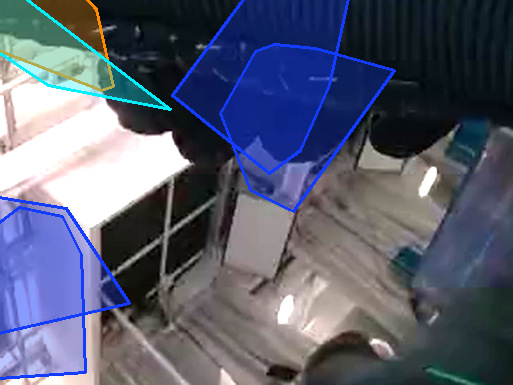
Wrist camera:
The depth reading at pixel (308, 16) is 7 cm.
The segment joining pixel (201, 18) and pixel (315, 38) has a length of 1 cm.
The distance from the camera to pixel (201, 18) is 7 cm.
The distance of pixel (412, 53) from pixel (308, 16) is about 1 cm.
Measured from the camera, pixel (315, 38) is 7 cm away.
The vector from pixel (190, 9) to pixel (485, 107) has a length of 3 cm.
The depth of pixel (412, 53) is 6 cm.
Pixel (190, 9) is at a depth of 7 cm.
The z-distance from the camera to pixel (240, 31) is 7 cm.
